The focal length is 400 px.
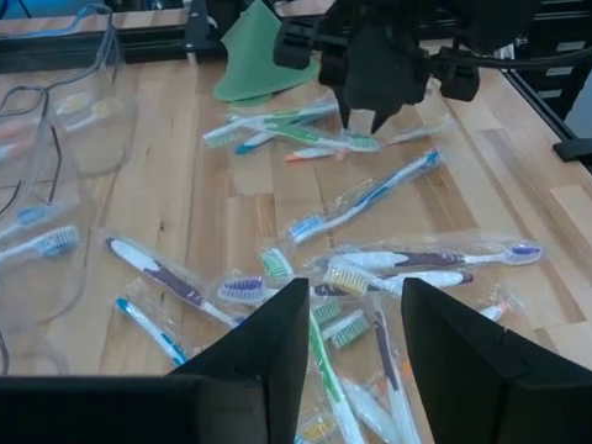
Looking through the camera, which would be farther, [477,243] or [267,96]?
[267,96]

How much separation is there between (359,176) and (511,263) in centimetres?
16.0

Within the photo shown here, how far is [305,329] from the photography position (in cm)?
8.8

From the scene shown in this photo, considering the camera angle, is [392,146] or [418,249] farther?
[392,146]

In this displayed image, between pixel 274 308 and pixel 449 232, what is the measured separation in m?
0.293

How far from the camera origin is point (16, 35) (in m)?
0.608

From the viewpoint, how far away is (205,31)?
58.3 cm

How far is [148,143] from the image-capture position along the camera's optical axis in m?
0.453

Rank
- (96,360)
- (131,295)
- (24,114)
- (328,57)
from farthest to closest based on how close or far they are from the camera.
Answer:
(24,114)
(328,57)
(131,295)
(96,360)

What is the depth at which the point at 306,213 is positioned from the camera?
0.367m

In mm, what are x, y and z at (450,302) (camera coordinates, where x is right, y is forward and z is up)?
(35, 87, -18)

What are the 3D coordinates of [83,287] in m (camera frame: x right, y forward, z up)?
(-0.168, 0.329, -0.053)

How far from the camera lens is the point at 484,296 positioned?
29.6 cm

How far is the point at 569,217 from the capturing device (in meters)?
0.343

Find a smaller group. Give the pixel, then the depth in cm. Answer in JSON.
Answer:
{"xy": [297, 130], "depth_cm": 44.9}

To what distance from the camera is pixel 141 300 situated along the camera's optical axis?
314mm

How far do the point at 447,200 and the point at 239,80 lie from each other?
295mm

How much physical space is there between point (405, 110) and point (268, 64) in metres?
0.181
